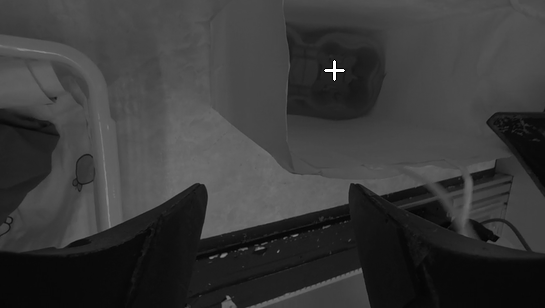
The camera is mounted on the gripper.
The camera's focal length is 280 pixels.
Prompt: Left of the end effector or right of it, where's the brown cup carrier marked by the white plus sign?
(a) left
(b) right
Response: b

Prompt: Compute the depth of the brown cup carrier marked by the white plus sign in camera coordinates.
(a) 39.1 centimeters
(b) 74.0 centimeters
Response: a

